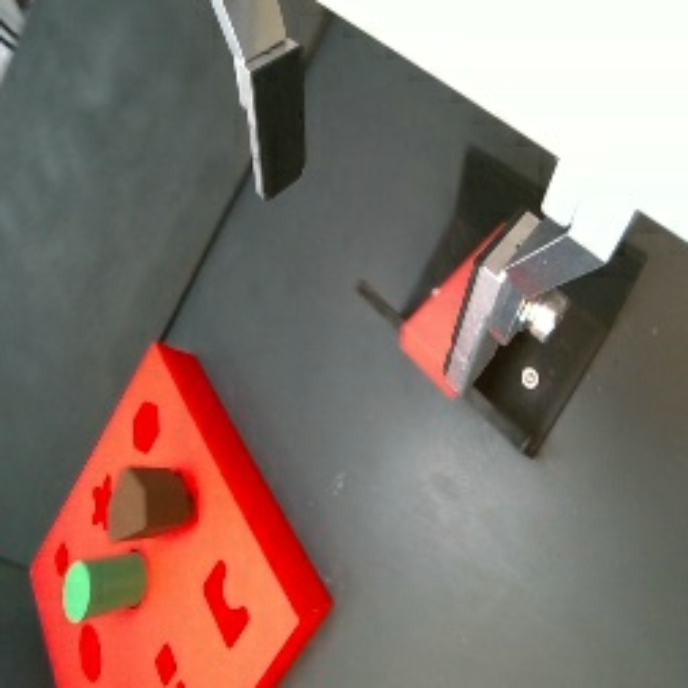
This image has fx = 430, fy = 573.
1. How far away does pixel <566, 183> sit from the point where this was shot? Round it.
Pixel <566, 183> lies at roughly 9 centimeters from the camera.
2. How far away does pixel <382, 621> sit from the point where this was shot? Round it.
Pixel <382, 621> lies at roughly 30 centimeters from the camera.
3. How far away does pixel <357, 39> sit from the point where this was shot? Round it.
Pixel <357, 39> lies at roughly 40 centimeters from the camera.
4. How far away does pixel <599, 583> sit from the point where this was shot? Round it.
Pixel <599, 583> lies at roughly 25 centimeters from the camera.
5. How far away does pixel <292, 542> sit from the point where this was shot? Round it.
Pixel <292, 542> lies at roughly 34 centimeters from the camera.
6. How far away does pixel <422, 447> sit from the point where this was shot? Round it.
Pixel <422, 447> lies at roughly 31 centimeters from the camera.
